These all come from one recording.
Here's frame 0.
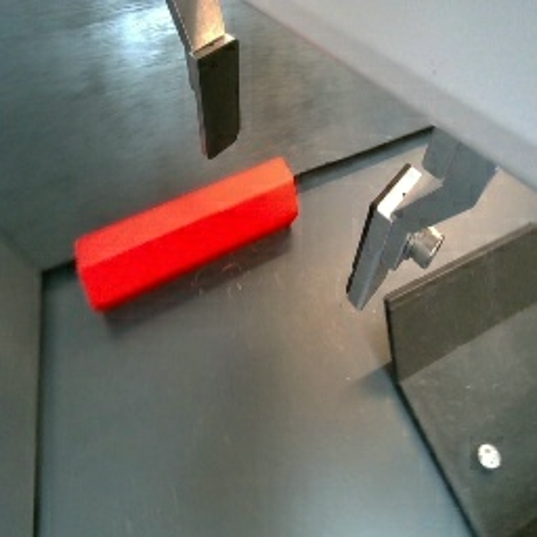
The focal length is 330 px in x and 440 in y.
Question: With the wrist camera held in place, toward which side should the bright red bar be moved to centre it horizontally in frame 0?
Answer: Right.

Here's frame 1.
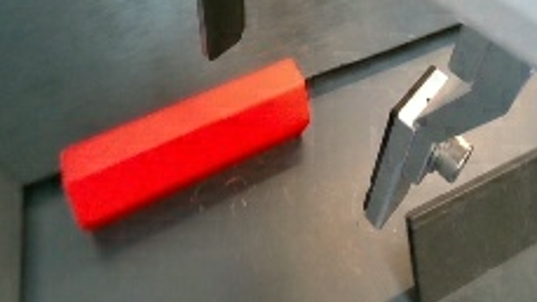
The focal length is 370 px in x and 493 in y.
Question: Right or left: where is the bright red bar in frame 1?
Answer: Left.

